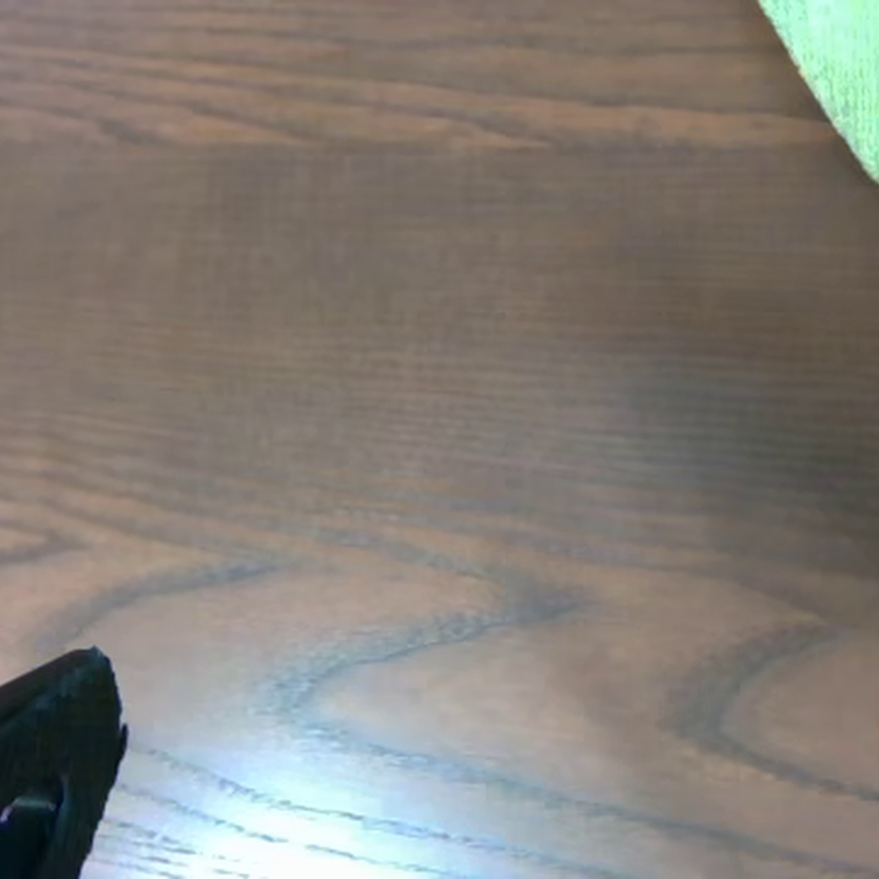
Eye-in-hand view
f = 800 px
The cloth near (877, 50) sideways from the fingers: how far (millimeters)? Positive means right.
131
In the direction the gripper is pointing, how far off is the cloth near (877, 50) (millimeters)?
235
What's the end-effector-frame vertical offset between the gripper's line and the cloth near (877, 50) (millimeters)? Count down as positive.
-80
